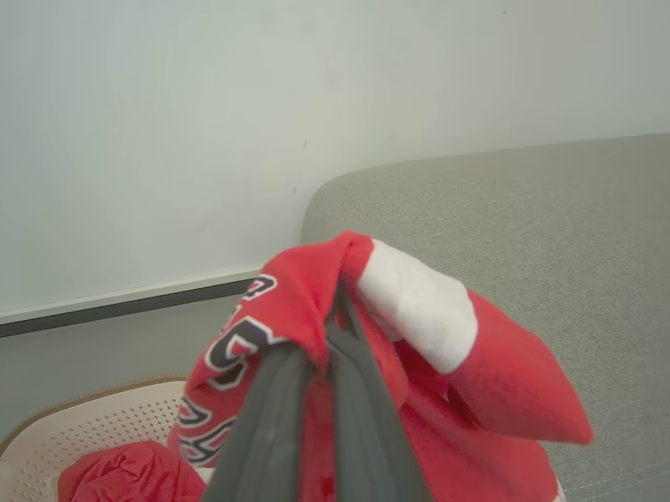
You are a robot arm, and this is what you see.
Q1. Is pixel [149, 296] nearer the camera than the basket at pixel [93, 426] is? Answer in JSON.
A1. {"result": false}

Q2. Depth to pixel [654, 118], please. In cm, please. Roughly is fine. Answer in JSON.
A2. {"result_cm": 83}

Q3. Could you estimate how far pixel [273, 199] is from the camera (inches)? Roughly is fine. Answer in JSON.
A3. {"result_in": 30}

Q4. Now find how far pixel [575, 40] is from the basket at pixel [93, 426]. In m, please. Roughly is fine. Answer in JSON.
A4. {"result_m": 1.14}

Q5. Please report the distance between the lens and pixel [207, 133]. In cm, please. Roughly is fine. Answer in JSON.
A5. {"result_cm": 65}

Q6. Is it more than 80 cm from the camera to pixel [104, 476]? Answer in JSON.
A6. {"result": false}

